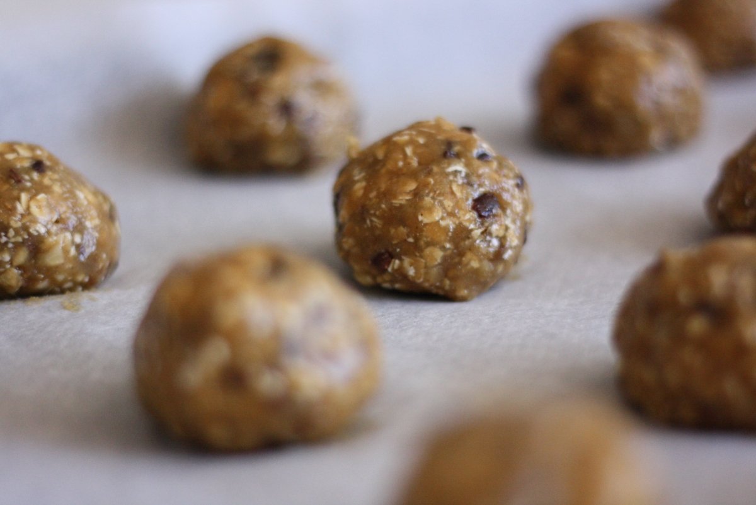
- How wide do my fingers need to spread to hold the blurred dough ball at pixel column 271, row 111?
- 3.8 centimetres
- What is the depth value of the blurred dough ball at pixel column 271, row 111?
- 32.3 centimetres
